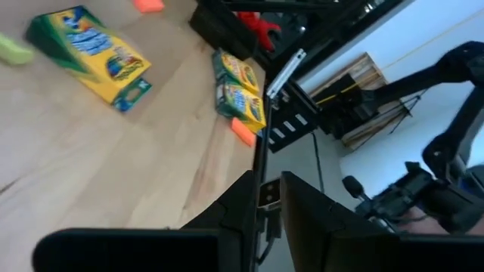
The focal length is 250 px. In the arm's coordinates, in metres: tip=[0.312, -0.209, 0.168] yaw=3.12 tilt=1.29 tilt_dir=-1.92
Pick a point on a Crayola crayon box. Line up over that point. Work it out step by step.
Crayola crayon box: pixel (68, 33)
Going straight down, the gripper lands at: (99, 269)
Gap right in the picture ≈ -0.126 m
Gap up in the picture ≈ 0.189 m
Picture right, in the arm's axes = (cos(yaw), sin(yaw)) = (cos(3.12), sin(3.12)) = (-1.000, 0.022)
Picture up, in the arm's axes = (-sin(yaw), cos(yaw)) = (-0.022, -1.000)
Move = gap right · picture right + gap up · picture up = -0.126 · (-1.000, 0.022) + 0.189 · (-0.022, -1.000) = (0.122, -0.192) m
Goal = tip + move = (0.312, -0.209) + (0.122, -0.192) = (0.434, -0.401) m
Distance to move = √(0.122² + (-0.192)²) = 0.227 m
Lined up before moving (within 0.02 m)? 0.227 ≥ 0.02, so no
